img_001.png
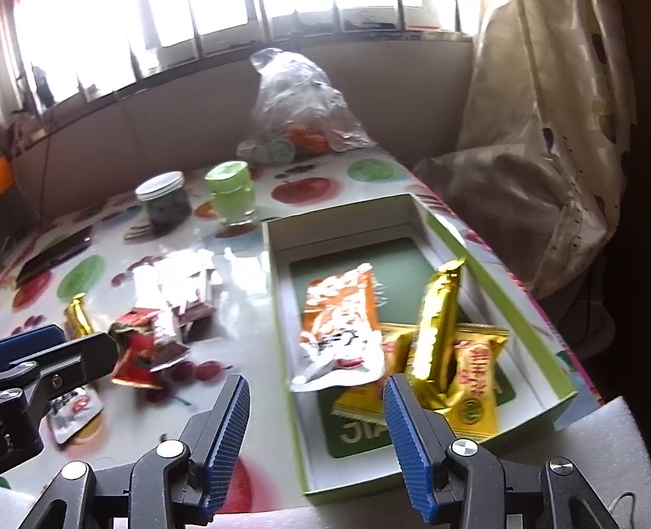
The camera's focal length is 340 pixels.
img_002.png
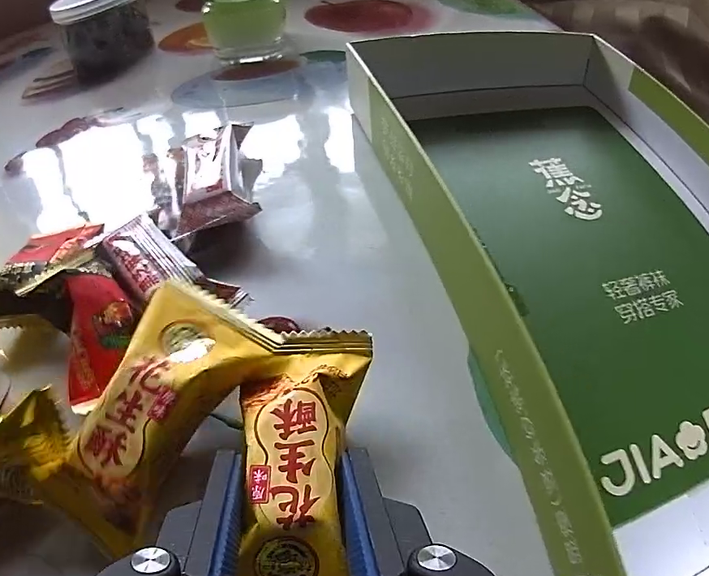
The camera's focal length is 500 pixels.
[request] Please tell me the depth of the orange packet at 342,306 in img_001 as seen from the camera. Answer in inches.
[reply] Roughly 9.3 inches from the viewpoint.
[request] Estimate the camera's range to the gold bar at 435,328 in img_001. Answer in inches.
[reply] Roughly 7.7 inches.
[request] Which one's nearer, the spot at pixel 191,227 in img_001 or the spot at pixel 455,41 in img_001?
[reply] The closer one is the spot at pixel 191,227 in img_001.
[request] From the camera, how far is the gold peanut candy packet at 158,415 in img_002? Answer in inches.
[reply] That's 4.5 inches.
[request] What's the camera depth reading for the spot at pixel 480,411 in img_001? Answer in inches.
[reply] Estimated at 6.1 inches.
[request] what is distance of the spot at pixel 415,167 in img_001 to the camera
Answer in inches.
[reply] Estimated at 27.8 inches.
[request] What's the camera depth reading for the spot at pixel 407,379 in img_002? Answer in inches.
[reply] Looks like 5.7 inches.
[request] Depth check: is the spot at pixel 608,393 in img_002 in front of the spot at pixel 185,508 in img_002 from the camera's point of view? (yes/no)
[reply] No
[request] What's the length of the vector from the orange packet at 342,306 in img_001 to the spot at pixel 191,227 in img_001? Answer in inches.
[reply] Approximately 10.6 inches.
